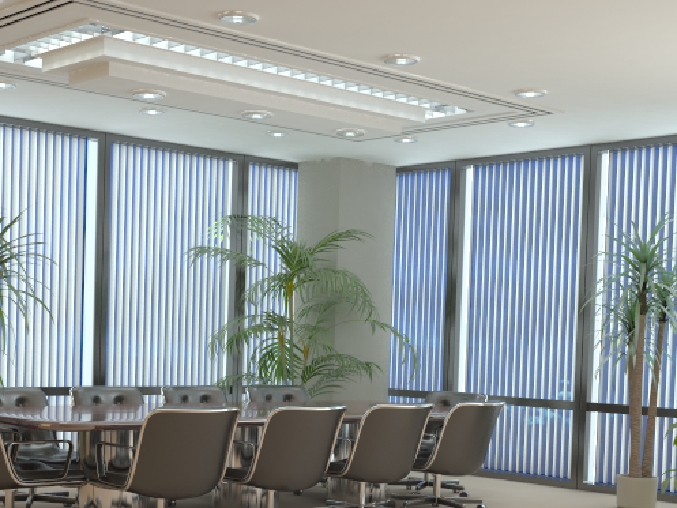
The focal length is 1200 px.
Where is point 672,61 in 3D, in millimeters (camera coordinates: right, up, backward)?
(2046, 1164, -7753)

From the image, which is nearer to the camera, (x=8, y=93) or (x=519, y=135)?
(x=8, y=93)

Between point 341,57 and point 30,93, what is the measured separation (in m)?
2.67

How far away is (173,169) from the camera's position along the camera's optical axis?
448 inches

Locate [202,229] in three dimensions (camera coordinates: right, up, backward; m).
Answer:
(-1.32, 0.23, -11.67)

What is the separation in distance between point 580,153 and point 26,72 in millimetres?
5035

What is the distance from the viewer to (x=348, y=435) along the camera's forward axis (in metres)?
9.15

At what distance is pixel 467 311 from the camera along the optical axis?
11.9 m

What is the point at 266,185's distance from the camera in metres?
12.3

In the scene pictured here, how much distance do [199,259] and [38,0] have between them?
17.3ft

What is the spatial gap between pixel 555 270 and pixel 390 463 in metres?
3.77

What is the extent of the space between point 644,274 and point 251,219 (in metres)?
3.85

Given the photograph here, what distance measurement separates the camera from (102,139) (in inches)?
422

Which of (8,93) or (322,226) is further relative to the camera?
(322,226)

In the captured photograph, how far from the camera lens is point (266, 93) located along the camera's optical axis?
841 centimetres

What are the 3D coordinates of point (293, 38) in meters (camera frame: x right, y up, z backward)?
(-0.27, 1.26, -7.31)

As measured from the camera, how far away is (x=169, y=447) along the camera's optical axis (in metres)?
6.73

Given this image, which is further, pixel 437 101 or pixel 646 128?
pixel 646 128

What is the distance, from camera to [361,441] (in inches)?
310

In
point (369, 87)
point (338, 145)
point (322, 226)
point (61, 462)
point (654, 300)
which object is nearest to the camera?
point (61, 462)

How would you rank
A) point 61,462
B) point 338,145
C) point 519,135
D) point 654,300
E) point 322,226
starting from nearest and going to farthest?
point 61,462, point 654,300, point 519,135, point 338,145, point 322,226

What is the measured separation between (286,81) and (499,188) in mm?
3885

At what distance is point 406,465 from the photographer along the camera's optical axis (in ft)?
26.6
